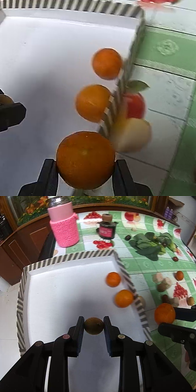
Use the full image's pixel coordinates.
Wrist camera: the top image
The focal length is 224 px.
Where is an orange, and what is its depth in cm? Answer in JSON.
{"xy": [86, 160], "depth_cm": 10.8}
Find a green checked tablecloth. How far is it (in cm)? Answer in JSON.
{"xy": [187, 62], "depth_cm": 21.3}
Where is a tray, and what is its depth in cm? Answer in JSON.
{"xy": [41, 40], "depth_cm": 27.7}
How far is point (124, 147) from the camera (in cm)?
19.6
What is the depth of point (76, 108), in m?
0.202
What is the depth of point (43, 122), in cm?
22.6
